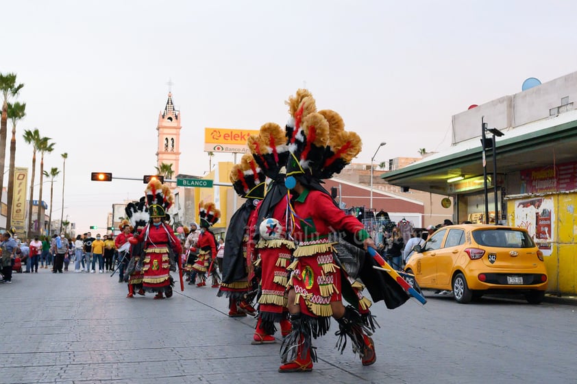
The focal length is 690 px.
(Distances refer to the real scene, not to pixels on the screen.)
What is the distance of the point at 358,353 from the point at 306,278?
144cm

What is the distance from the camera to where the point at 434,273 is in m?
14.9

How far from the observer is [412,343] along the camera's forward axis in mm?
7758

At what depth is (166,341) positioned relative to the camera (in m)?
7.87

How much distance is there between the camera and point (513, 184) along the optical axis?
72.3ft

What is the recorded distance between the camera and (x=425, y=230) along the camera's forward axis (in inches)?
1019

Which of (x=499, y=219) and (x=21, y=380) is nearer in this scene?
(x=21, y=380)

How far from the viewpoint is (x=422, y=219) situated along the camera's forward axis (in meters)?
58.7

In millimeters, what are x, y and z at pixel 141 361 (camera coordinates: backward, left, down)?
(-6559, 1406, 1622)

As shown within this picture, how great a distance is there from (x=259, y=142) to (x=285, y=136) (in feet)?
1.09

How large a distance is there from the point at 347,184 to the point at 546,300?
4401 centimetres

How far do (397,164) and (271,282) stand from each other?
211 feet

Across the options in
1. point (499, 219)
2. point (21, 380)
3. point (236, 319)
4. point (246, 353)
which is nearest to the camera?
point (21, 380)

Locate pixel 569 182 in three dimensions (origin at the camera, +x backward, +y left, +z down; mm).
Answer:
(-18859, -7716, -273)

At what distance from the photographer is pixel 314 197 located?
632cm

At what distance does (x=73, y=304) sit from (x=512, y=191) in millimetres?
14690

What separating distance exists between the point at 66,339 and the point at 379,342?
3.66m

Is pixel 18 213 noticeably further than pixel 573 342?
Yes

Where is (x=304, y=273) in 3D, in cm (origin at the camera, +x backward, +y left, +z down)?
(-607, -14, 72)

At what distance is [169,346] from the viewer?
746cm

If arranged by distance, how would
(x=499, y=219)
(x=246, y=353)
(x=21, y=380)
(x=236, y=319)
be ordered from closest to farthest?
(x=21, y=380) → (x=246, y=353) → (x=236, y=319) → (x=499, y=219)

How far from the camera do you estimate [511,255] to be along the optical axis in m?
13.6

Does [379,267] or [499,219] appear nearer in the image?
[379,267]
